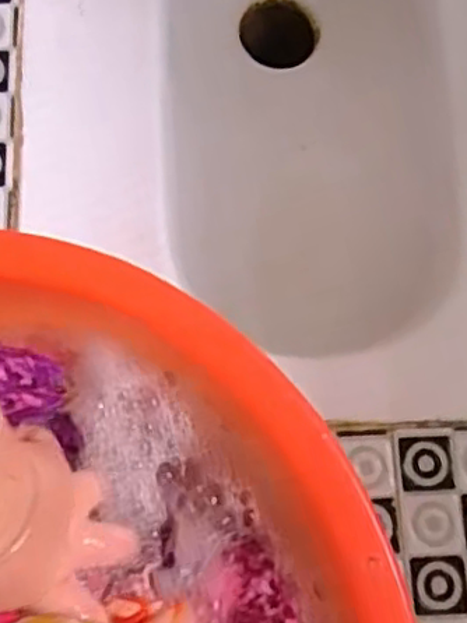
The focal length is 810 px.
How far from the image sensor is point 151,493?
1.443 ft

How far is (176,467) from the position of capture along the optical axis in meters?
0.44

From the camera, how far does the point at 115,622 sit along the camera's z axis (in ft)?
1.38

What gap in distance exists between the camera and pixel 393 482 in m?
0.52

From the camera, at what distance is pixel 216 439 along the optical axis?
1.454 ft

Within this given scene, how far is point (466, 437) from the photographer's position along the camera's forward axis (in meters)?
0.53

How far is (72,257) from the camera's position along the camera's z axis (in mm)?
406

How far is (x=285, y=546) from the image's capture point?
42.5 centimetres

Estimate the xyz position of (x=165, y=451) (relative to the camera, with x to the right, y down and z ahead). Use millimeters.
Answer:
(-36, 74, 441)

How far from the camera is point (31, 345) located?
1.540 feet

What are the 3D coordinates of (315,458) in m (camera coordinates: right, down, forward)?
(0.039, 0.069, 0.391)

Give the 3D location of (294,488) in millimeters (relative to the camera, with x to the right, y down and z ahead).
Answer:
(30, 86, 406)
